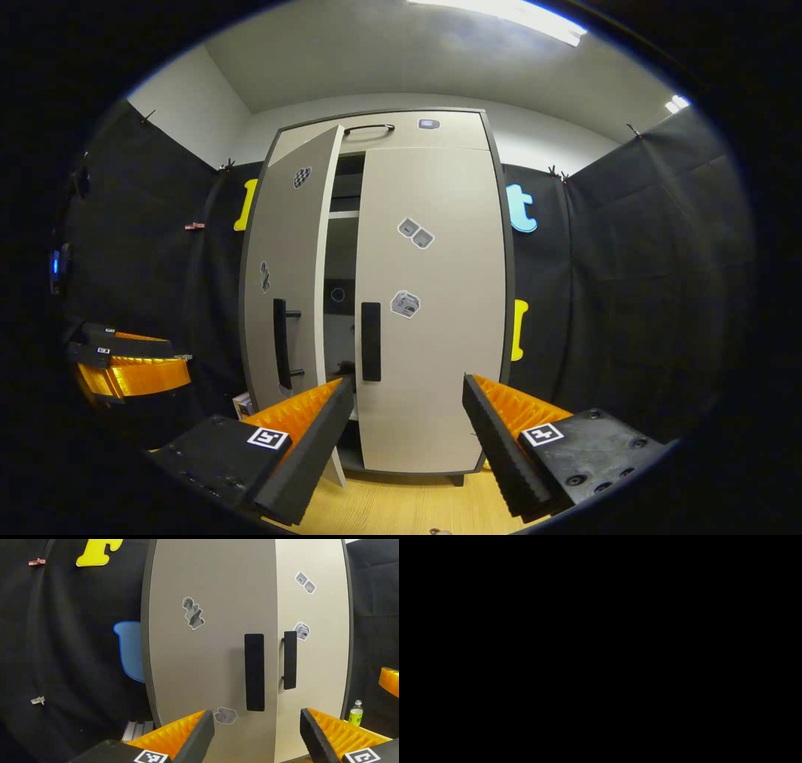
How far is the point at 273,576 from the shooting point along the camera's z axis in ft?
0.90

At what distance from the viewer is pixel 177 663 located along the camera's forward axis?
37.8 centimetres

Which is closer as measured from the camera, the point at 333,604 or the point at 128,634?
the point at 333,604

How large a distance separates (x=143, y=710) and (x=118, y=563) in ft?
2.74

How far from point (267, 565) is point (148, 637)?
28.4 centimetres

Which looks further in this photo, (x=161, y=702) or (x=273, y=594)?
(x=161, y=702)

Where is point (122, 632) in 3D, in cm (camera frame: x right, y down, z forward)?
(-37.7, -8.7, 88.2)

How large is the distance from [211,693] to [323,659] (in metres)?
0.32

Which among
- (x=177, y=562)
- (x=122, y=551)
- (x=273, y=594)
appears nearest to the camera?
(x=273, y=594)

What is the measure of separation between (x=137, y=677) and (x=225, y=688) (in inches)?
27.36

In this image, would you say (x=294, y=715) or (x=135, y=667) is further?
(x=135, y=667)

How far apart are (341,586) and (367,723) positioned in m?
0.89

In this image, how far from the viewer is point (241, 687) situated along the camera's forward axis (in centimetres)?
32.9

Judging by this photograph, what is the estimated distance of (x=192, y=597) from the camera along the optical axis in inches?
13.47

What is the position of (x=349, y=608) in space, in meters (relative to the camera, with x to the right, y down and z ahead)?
(0.431, -0.130, 0.421)

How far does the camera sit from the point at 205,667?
35.4 cm

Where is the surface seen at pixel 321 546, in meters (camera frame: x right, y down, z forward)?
(0.342, -0.350, 0.400)

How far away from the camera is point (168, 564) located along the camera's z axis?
14.03 inches

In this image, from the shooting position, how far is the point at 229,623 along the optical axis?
12.59 inches

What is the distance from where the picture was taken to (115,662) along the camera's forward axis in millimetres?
897

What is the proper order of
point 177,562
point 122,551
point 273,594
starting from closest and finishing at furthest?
point 273,594
point 177,562
point 122,551

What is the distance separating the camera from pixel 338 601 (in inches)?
16.62

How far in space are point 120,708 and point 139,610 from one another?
0.57m
